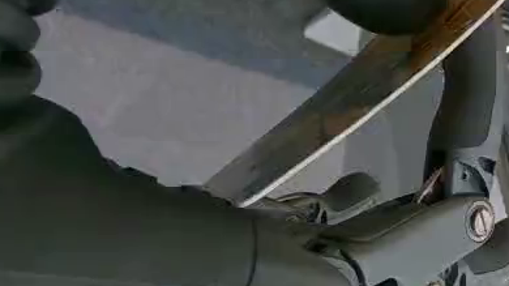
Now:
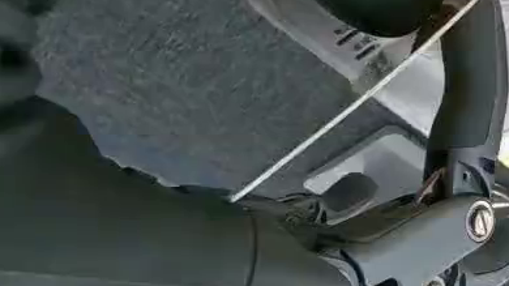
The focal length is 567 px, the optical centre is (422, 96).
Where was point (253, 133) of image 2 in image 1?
out of view
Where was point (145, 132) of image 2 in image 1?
out of view
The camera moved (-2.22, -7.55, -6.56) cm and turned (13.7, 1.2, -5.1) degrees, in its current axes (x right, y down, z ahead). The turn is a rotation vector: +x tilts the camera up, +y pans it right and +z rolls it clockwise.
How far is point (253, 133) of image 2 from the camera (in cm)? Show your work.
Match in image 1: out of view, so can't triangulate
Depth: about 124.5 cm
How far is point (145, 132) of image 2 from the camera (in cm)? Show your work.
Match in image 1: out of view, so can't triangulate
Depth: about 118.3 cm
